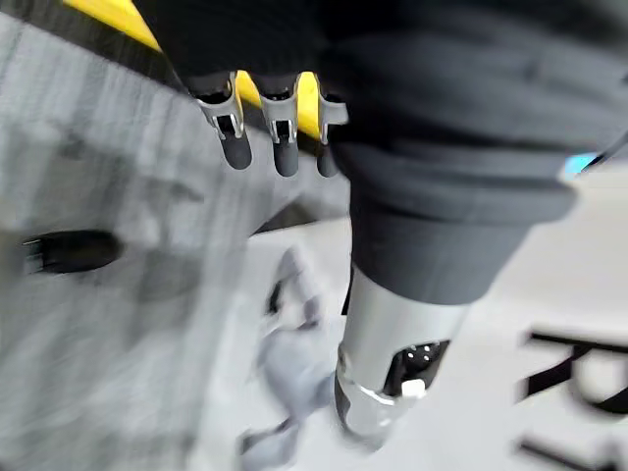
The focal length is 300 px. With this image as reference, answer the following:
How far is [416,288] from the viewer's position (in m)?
0.076

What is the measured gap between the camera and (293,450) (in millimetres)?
357

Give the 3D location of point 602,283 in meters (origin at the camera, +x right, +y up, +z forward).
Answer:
(0.178, -0.025, 0.187)

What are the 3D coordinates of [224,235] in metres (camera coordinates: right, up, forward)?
(-0.210, 0.019, 0.628)

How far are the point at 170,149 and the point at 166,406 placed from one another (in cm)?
48.4

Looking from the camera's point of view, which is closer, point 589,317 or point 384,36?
point 384,36

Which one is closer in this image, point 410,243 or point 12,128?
point 410,243

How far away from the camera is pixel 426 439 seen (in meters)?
0.242

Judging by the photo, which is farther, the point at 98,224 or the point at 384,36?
the point at 98,224

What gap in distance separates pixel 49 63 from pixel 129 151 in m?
0.172

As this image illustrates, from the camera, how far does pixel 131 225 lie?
0.531m

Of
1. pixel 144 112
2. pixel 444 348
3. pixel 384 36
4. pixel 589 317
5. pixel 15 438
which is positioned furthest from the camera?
pixel 144 112

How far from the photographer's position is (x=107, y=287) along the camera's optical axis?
50.3 cm

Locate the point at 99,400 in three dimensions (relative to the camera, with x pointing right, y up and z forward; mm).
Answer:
(-367, -258, 483)

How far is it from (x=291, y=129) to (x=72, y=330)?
536 mm

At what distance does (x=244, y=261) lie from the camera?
65.0cm

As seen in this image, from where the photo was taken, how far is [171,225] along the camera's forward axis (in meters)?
0.569

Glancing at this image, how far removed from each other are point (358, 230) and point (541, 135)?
0.041 m

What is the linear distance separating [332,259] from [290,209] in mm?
355

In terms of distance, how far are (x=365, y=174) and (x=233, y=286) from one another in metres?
0.612

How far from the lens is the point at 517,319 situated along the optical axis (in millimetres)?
217

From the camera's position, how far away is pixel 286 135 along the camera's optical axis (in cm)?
16.1

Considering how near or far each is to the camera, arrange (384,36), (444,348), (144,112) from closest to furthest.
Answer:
(384,36), (444,348), (144,112)
